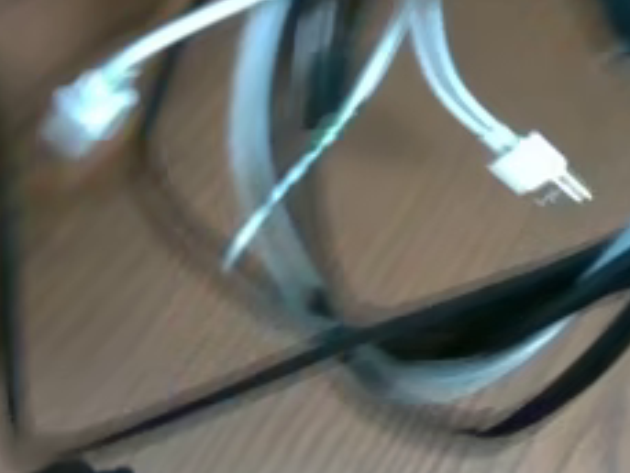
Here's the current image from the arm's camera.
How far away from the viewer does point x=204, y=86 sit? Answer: Roughly 12 inches from the viewpoint.
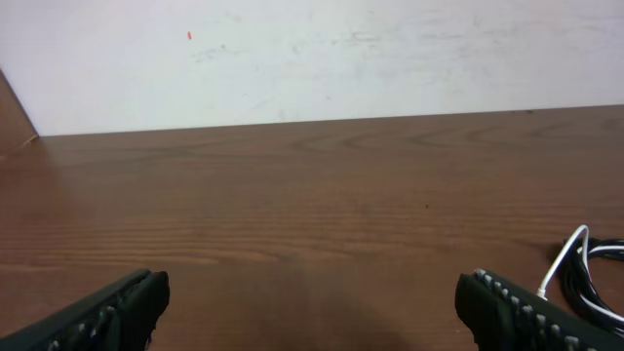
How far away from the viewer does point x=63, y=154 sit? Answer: Roughly 22 inches from the viewpoint.
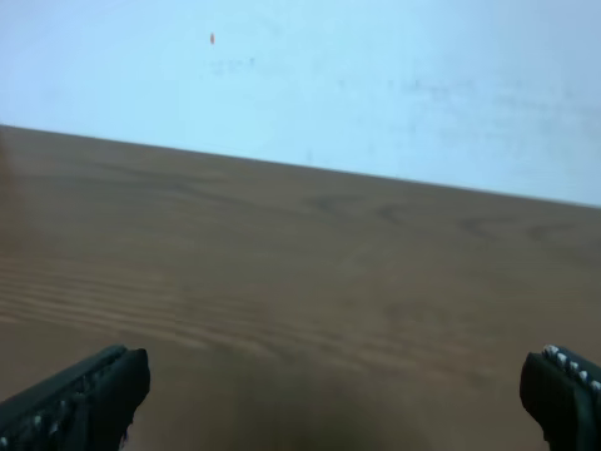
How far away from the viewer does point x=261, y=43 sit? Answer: Roughly 21 inches from the viewpoint.
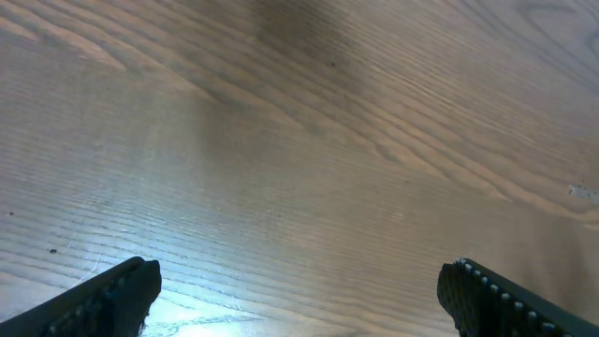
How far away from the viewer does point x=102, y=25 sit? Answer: Roughly 10 inches from the viewpoint.
